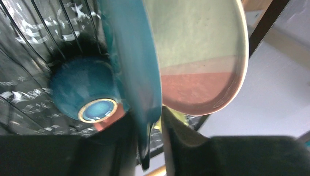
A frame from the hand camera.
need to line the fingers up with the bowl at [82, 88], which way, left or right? left
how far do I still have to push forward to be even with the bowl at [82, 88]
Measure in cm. 6.2
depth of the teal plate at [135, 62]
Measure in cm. 11.1
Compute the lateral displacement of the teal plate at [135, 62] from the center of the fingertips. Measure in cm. left 1.0
